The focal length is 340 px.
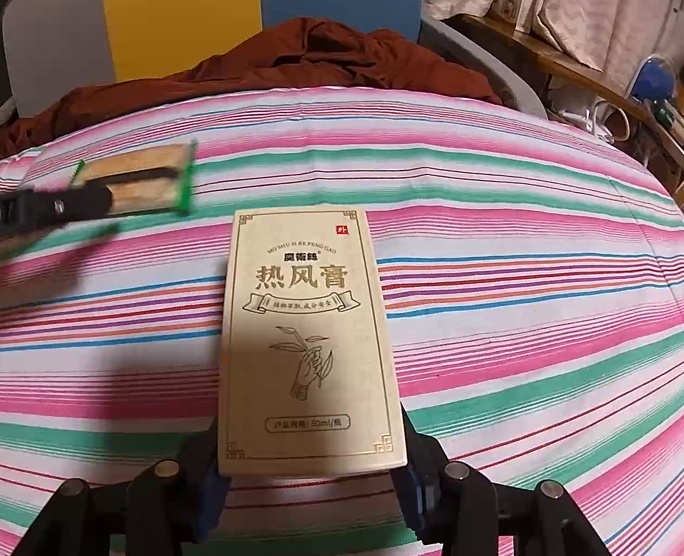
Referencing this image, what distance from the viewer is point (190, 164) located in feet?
0.673

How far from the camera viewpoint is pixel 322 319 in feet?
0.321

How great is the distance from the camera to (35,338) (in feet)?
0.431

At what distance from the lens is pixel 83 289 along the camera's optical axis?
15.3 centimetres

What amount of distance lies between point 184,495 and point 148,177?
192mm

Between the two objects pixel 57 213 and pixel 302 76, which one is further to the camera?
pixel 302 76

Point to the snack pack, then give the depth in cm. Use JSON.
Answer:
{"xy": [149, 195], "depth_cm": 17.8}

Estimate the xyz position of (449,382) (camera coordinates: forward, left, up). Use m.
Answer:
(0.143, -0.050, -0.046)

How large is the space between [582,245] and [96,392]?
325mm

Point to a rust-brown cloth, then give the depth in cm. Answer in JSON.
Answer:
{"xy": [313, 56], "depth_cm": 39.8}

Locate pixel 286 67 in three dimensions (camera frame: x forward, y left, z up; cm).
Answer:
(36.2, 6.3, 27.1)

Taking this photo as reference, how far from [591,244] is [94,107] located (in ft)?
1.631

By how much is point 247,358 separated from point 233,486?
6.4cm

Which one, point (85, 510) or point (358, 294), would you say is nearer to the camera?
point (85, 510)

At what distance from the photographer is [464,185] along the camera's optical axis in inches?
8.77

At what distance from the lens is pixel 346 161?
0.224 meters

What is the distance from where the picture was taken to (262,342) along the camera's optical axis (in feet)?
0.303

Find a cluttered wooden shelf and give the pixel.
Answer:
(639, 100)

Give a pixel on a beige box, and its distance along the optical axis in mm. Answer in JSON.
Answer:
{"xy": [307, 339], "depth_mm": 94}

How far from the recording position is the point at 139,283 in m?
0.158

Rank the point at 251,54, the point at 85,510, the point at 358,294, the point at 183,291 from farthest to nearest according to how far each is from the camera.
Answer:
the point at 251,54 → the point at 183,291 → the point at 358,294 → the point at 85,510
